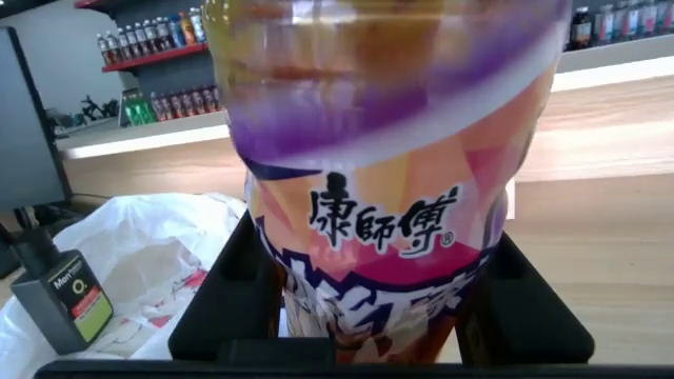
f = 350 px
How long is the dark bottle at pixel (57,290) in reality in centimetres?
13.4 cm.
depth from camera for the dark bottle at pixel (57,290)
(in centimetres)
35.6 cm.
